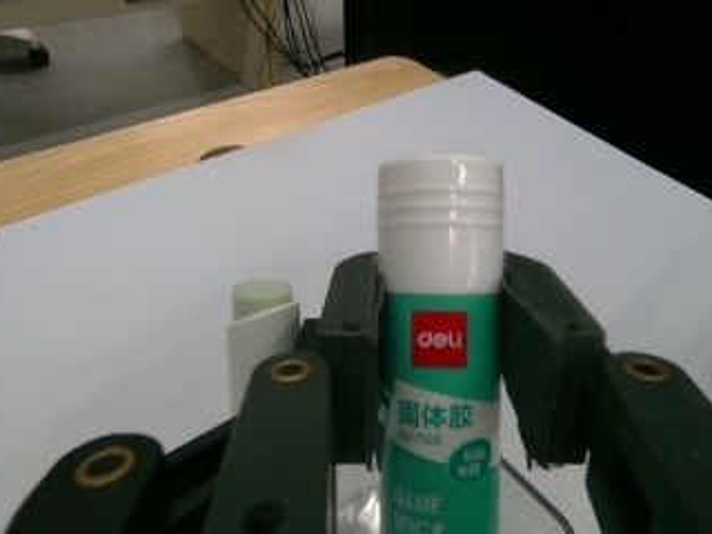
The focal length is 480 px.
closest between pixel (506,61) and pixel (114,312) = pixel (114,312)
closest between pixel (147,223) and pixel (288,74) = pixel (147,223)
closest between pixel (272,145) and pixel (10,281) = pixel (10,281)
pixel (225,94) depth value (centimetres) = 158.7
3D distance between pixel (114,312) and pixel (272,145) (centimetres) = 16.2
